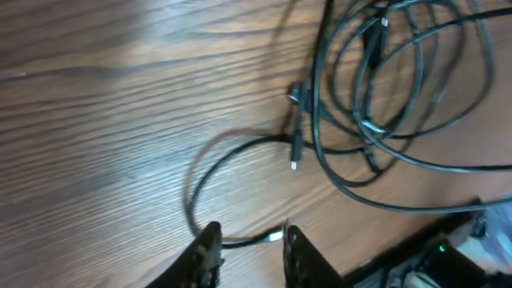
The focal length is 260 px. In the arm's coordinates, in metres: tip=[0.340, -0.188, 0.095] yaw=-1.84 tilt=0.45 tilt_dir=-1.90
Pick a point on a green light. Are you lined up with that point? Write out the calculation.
Green light: pixel (442, 249)
Going straight down, the gripper lands at: (189, 129)
Offset right in the image: about 0.358 m
Offset up in the image: about -0.257 m
Image right, in the arm's axes = (cos(yaw), sin(yaw)) = (cos(-1.84), sin(-1.84)) = (-0.266, -0.964)
Image up, in the arm's axes = (-sin(yaw), cos(yaw)) = (0.964, -0.266)
Move = offset right * image right + offset up * image up = 0.358 * (-0.266, -0.964) + (-0.257) * (0.964, -0.266) = (-0.343, -0.277) m
New position = tip + move = (0.340, -0.188) + (-0.343, -0.277) = (-0.003, -0.465) m
Length of the move = sqrt((-0.343)^2 + (-0.277)^2) = 0.441 m
Lined up (within 0.02 m)? 0.441 >= 0.02, so no
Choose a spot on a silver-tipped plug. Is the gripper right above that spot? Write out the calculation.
Silver-tipped plug: pixel (275, 235)
Going straight down, the gripper lands at: (189, 129)
Offset right in the image: about 0.075 m
Offset up in the image: about -0.136 m
Image right, in the arm's axes = (cos(yaw), sin(yaw)) = (cos(-1.84), sin(-1.84)) = (-0.266, -0.964)
Image up, in the arm's axes = (-sin(yaw), cos(yaw)) = (0.964, -0.266)
Move = offset right * image right + offset up * image up = 0.075 * (-0.266, -0.964) + (-0.136) * (0.964, -0.266) = (-0.151, -0.036) m
New position = tip + move = (0.340, -0.188) + (-0.151, -0.036) = (0.189, -0.224) m
Length of the move = sqrt((-0.151)^2 + (-0.036)^2) = 0.155 m
Lined up (within 0.02 m)? 0.155 >= 0.02, so no
